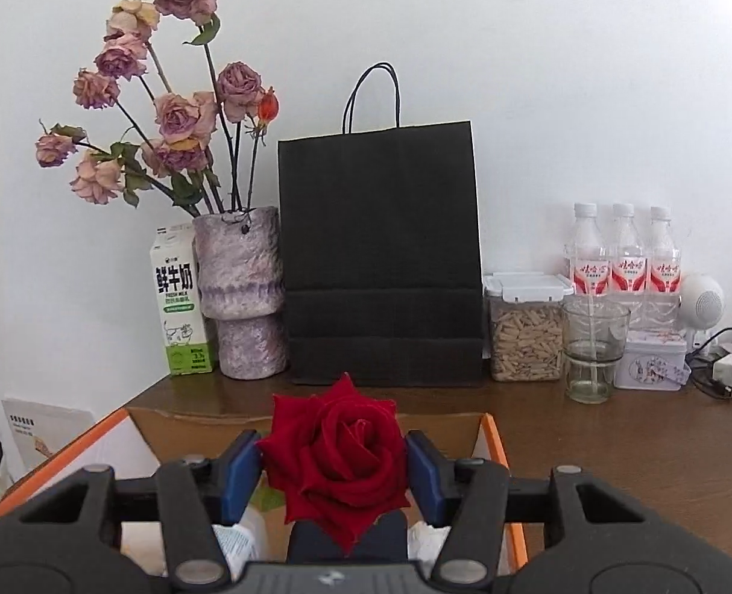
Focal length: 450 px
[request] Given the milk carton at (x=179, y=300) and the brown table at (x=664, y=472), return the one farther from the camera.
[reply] the milk carton
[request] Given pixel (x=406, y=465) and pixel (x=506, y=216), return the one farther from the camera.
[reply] pixel (x=506, y=216)
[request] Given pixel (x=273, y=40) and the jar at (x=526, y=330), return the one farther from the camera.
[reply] pixel (x=273, y=40)
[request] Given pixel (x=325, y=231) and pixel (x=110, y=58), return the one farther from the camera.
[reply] pixel (x=325, y=231)
